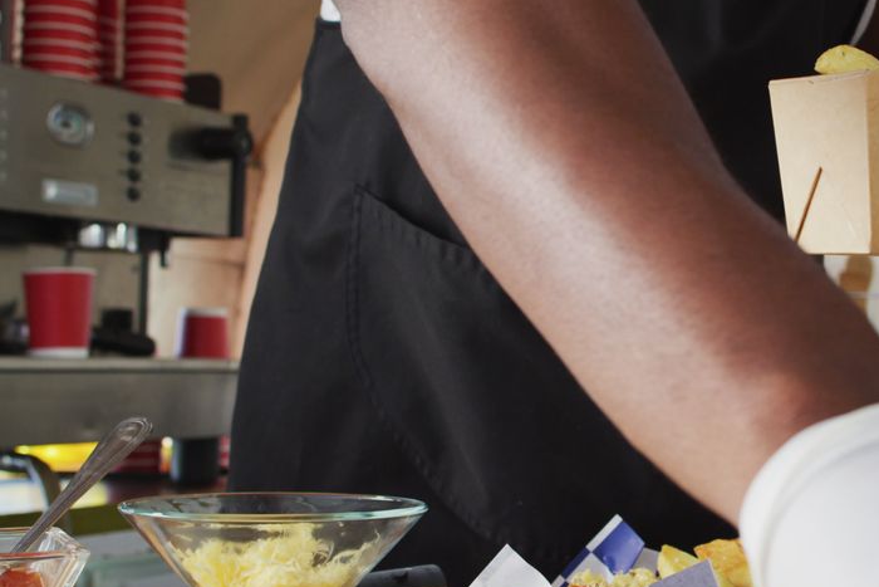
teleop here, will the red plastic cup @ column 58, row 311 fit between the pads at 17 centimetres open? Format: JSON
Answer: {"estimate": true}
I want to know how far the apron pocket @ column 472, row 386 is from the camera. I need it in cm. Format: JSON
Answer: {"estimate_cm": 118.9}
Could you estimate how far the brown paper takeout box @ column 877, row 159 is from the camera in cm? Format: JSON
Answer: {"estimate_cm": 90.6}
